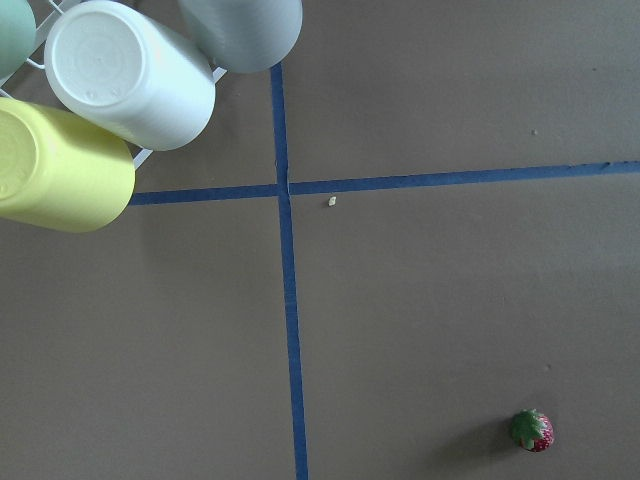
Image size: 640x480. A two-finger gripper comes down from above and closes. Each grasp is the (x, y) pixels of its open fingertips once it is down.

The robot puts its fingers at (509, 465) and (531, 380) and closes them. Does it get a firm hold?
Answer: Yes

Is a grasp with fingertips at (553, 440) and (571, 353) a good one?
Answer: No

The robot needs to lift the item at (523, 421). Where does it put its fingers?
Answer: [[502, 448], [546, 401]]

